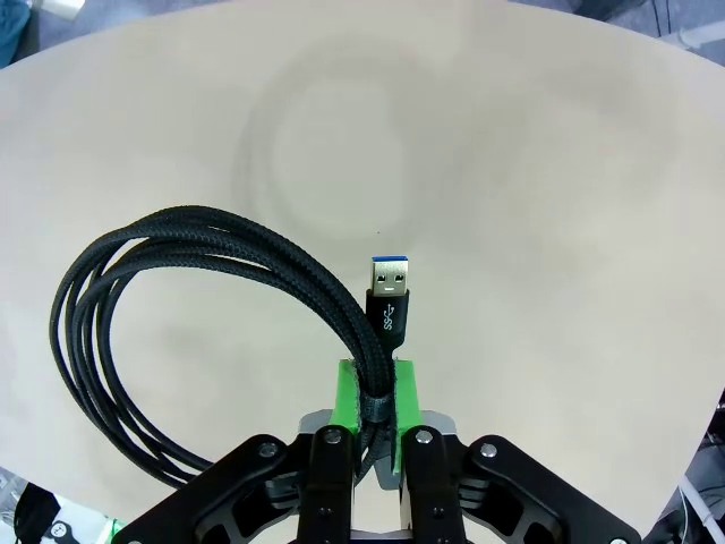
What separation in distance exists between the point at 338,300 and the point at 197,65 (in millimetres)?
246

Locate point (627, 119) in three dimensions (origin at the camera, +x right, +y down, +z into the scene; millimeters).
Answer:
(204, -124, 252)

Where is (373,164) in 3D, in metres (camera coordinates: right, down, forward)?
(0.007, -0.082, 0.282)

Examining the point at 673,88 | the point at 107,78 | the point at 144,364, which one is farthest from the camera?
the point at 144,364

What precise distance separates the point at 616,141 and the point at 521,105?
0.083 meters

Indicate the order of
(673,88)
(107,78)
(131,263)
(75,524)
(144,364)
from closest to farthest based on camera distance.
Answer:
(131,263)
(673,88)
(107,78)
(144,364)
(75,524)

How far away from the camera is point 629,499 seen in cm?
36.9

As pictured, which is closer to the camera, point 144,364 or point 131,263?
point 131,263

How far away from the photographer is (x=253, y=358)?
0.338 m

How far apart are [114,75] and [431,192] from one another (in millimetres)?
282

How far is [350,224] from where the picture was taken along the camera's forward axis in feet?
0.974

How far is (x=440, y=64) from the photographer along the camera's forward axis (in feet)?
0.839

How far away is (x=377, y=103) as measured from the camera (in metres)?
0.268

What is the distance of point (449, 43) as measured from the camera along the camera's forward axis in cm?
25.0

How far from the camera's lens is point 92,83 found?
0.273 metres

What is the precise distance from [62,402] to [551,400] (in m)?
0.538

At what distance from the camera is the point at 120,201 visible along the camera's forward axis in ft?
0.996

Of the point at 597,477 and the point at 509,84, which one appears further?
the point at 597,477

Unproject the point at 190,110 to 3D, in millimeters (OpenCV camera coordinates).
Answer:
(-133, -131, 277)

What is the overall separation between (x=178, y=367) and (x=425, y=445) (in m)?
0.311

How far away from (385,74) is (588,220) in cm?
18.7

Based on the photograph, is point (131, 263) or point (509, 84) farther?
point (509, 84)

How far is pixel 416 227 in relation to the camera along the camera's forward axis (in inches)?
11.55
